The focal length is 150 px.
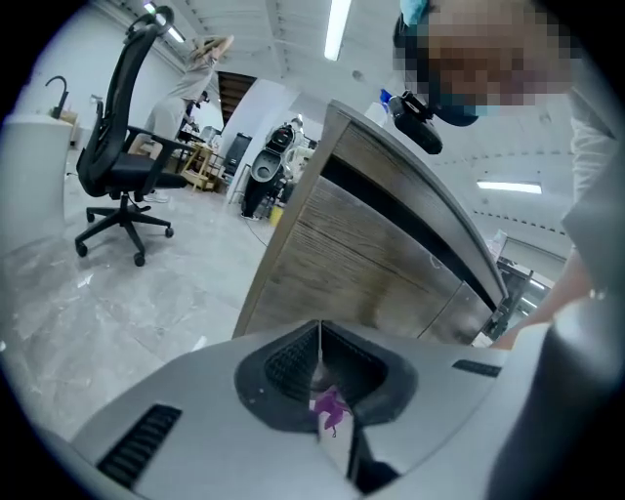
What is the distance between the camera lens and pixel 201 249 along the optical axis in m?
0.90

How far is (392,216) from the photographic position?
18.7 cm

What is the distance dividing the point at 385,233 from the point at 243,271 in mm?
983

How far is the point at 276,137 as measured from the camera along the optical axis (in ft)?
5.41

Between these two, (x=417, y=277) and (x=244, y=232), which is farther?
(x=244, y=232)

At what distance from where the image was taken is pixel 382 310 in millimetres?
237

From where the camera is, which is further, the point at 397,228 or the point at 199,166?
the point at 199,166

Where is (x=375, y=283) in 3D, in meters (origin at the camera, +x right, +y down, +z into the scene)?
(0.095, 0.054, 0.217)

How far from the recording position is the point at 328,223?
0.598ft

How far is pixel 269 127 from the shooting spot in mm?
2149

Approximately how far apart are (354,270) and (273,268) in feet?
0.37

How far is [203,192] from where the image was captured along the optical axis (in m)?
2.04

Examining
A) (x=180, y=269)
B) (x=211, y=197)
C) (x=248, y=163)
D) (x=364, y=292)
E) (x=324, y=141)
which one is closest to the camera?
(x=324, y=141)

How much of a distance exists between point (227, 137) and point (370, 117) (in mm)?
3555

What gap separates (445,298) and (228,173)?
11.650ft

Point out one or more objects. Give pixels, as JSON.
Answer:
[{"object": "black office chair", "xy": [121, 146]}]

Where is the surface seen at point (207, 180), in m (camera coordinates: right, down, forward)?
(-1.758, -1.134, 1.983)

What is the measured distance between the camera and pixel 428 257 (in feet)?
0.69
